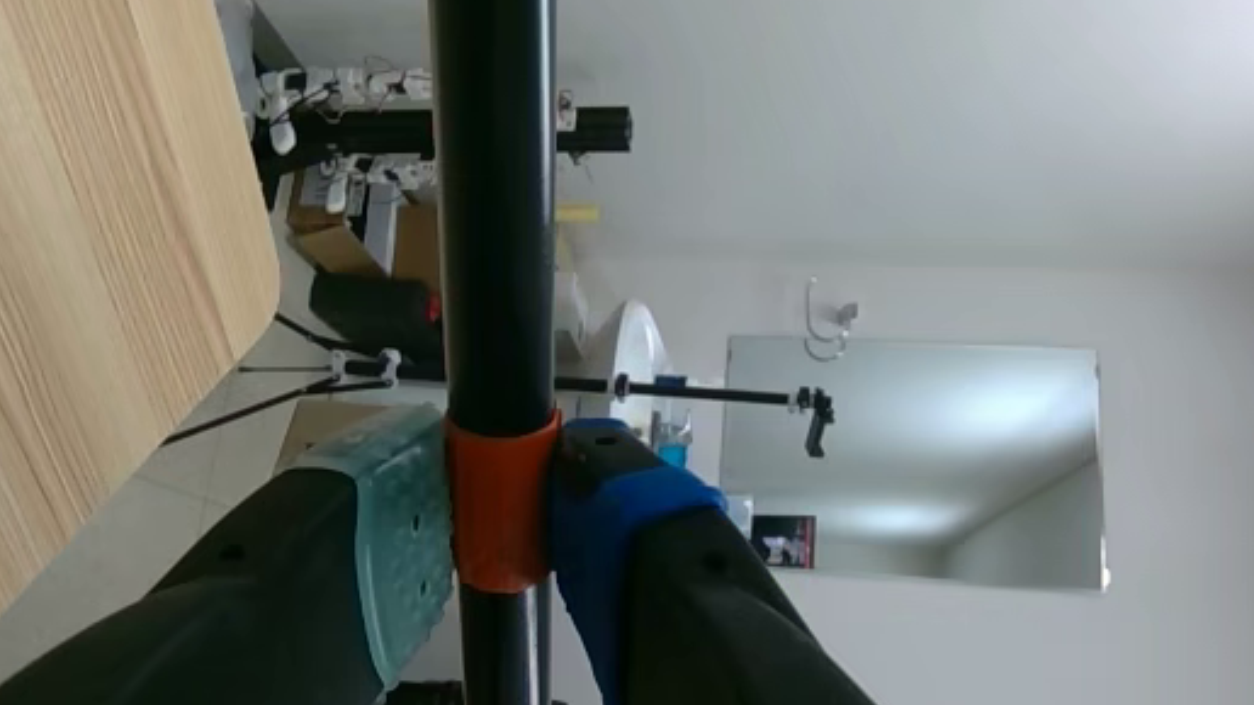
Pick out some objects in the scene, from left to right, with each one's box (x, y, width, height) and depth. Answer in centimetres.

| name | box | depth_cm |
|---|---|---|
| cardboard box | [287, 165, 58, 68] | 217.5 |
| cardboard box | [289, 224, 97, 53] | 225.8 |
| cardboard box | [391, 204, 49, 90] | 235.2 |
| red object | [445, 411, 116, 182] | 11.9 |
| rectangular wall mirror | [722, 335, 386, 256] | 241.8 |

